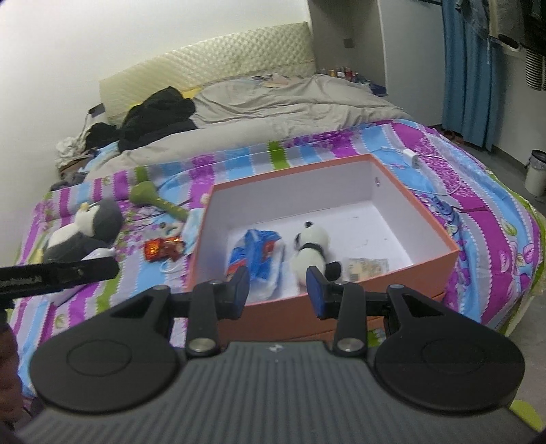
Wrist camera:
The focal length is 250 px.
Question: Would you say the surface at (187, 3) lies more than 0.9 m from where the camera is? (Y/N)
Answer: Y

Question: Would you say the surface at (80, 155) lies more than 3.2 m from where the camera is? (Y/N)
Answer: N

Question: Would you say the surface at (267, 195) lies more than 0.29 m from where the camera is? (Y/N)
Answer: Y

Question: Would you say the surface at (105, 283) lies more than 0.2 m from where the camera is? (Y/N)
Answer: Y

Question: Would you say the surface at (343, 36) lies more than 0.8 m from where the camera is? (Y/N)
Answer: Y

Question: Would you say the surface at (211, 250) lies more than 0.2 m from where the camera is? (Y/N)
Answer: Y

